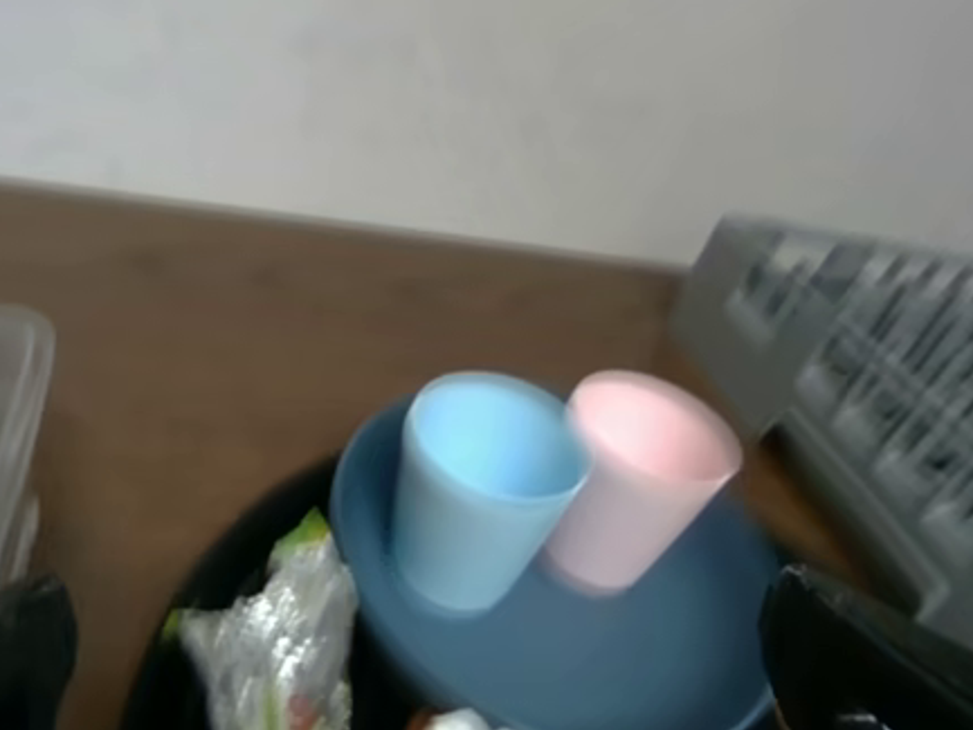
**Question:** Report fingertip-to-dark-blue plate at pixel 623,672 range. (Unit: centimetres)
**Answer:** 26.4

